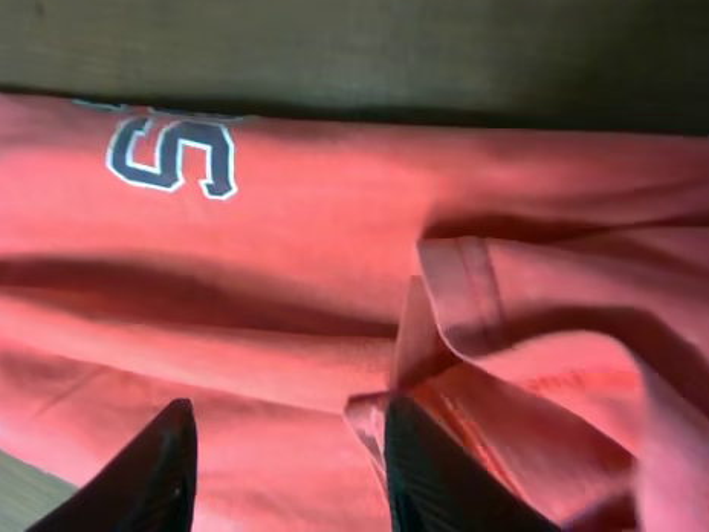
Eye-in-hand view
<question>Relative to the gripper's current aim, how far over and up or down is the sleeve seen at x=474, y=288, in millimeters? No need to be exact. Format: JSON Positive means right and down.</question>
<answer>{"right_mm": 52, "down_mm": -5}</answer>
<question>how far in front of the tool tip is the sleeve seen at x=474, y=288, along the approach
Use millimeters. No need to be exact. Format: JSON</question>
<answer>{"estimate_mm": 50}</answer>
